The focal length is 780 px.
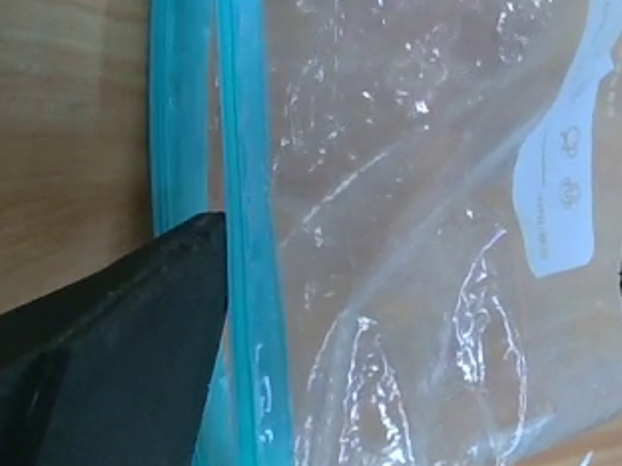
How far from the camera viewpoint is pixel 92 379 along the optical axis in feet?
0.32

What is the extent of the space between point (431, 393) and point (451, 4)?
4.52 inches

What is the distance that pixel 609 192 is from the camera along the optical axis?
283 mm

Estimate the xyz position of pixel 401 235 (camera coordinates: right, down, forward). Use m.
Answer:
(0.025, 0.001, 0.218)

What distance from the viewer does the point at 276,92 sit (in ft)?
0.60

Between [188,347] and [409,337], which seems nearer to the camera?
[188,347]

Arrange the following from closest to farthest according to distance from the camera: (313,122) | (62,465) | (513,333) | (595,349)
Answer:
(62,465), (313,122), (513,333), (595,349)

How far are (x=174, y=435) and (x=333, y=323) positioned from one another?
0.09 m

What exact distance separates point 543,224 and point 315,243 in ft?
0.32

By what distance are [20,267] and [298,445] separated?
0.274 ft

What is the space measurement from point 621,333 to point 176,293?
0.24 m

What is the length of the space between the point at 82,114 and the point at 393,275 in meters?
0.10

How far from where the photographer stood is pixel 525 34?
23.1cm

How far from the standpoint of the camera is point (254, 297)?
0.16 meters

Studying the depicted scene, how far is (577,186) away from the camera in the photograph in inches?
10.52

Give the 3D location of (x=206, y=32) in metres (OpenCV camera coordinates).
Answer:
(-0.022, -0.042, 0.164)

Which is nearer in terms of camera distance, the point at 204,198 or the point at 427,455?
the point at 204,198

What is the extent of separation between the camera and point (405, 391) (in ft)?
0.76

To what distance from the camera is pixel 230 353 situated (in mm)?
164

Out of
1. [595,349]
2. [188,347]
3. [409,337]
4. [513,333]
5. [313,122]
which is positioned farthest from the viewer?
[595,349]

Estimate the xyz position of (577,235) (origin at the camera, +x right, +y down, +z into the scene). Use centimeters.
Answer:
(9.6, 0.1, 27.3)

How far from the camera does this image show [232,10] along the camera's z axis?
0.14 meters

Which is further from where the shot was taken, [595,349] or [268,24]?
[595,349]
